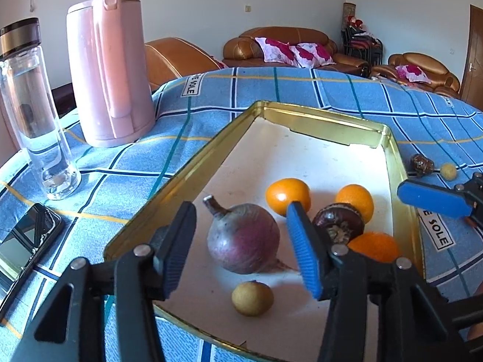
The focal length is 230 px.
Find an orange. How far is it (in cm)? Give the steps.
Position in the image: (284, 191)
Edges: (266, 201), (309, 192)
Span in the image = √((309 - 266)² + (201 - 192)²) = 44 px
Actual span ≈ 3.8 cm
Distance from the camera = focal length · actual span / span in the image = 230 · 3.8 / 44 = 19.9 cm
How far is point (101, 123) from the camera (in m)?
0.288
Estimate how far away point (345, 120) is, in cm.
28.0
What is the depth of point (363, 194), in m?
0.169
